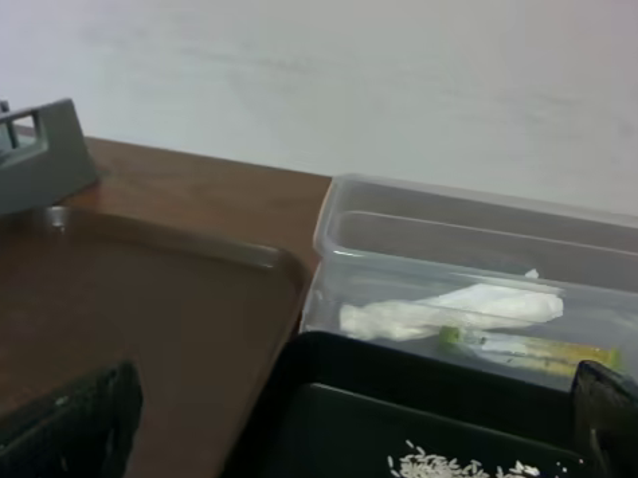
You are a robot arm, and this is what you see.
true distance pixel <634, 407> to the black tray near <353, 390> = 24 cm
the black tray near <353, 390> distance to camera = 30 cm
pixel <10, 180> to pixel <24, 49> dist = 30 cm
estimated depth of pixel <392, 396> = 29 cm
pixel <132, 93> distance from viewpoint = 62 cm
